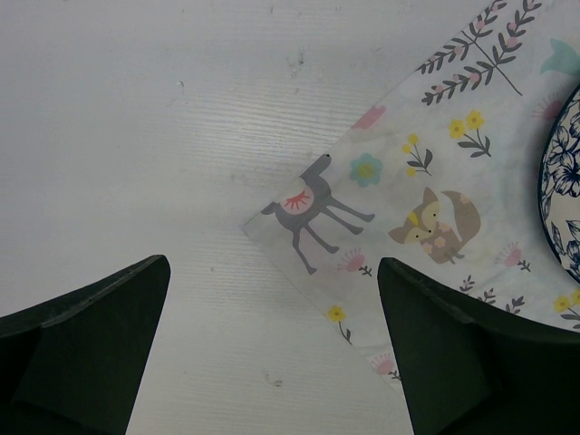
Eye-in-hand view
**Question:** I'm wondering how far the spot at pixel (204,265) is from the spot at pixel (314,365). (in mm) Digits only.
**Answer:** 130

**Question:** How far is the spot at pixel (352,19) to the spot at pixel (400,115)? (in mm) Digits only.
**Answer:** 80

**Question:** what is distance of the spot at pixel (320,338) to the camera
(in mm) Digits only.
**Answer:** 307

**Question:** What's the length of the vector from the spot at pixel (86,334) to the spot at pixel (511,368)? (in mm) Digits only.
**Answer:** 95

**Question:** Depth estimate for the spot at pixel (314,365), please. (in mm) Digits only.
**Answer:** 312

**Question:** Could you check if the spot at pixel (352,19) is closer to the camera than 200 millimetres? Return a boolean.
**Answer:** false

